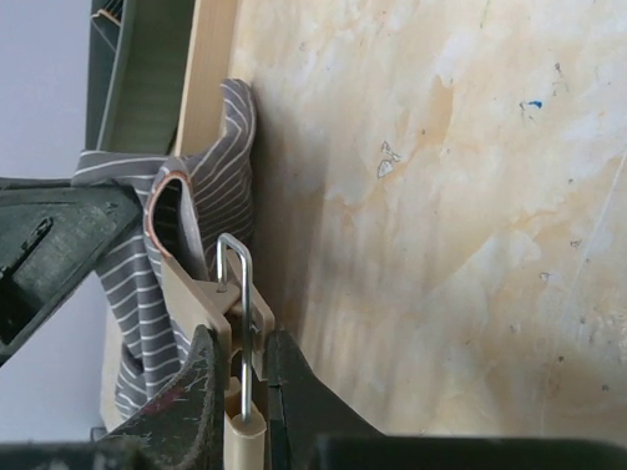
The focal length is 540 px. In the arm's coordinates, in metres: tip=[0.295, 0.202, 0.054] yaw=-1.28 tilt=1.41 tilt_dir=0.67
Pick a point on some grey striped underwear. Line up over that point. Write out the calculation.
Grey striped underwear: at (182, 192)
Where the gripper would land: (394, 349)
Error right in the image ≈ -0.029 m
Error up in the image ≈ 0.053 m
Image right, in the arm's axes = (cos(yaw), sin(yaw)) = (cos(-1.28), sin(-1.28)) = (0.287, -0.958)
Image up, in the arm's axes = (-sin(yaw), cos(yaw)) = (0.958, 0.287)
Move = error right × image right + error up × image up = -0.029 × (0.287, -0.958) + 0.053 × (0.958, 0.287) = (0.042, 0.043) m
New position = tip + move = (0.295, 0.202) + (0.042, 0.043) = (0.337, 0.245) m
Length of the move = √(0.042² + 0.043²) = 0.060 m
Already lined up (within 0.02 m)? 0.060 ≥ 0.02, so no
